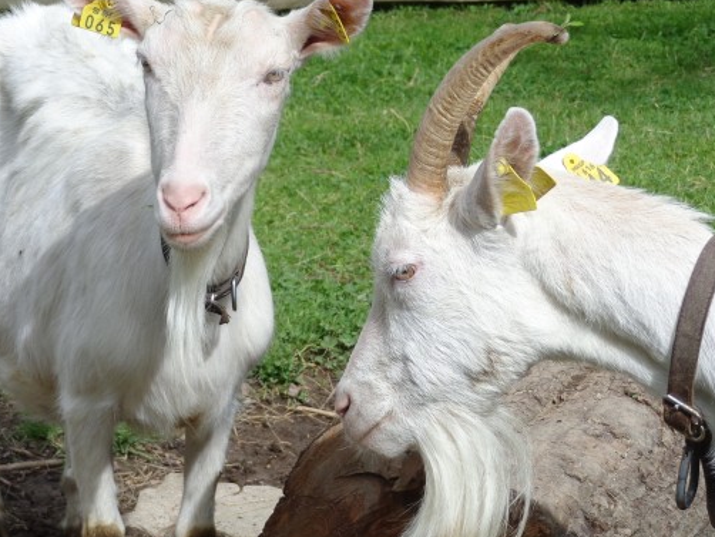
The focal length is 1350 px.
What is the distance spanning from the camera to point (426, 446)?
3.19 metres

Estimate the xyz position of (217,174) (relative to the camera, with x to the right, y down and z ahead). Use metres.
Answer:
(-0.33, -0.22, 3.17)

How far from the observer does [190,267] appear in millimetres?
3394

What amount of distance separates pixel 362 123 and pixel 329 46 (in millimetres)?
4651

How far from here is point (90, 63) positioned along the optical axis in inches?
177

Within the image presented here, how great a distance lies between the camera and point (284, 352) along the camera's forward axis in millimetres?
5335

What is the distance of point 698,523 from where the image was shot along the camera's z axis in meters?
3.70

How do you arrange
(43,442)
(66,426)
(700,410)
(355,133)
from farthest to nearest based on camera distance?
(355,133)
(43,442)
(66,426)
(700,410)

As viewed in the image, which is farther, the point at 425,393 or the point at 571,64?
the point at 571,64

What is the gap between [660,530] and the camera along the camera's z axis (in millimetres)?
3595

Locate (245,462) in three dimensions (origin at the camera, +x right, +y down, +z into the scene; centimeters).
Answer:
(-41, 71, 494)

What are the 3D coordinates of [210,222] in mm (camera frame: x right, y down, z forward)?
(-341, -105, 3109)

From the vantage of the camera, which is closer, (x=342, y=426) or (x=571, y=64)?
(x=342, y=426)

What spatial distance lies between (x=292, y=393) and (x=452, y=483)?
203 cm

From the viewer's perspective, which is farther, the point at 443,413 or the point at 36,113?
the point at 36,113

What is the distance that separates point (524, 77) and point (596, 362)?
20.5 feet

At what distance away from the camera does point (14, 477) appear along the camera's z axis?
497 centimetres

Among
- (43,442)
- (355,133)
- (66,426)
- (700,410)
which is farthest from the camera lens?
(355,133)

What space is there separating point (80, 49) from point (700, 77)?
5.55 metres

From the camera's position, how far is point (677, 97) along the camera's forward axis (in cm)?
858

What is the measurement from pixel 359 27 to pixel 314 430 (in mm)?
1893

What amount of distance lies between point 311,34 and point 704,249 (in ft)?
4.12

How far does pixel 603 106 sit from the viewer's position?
28.0 ft
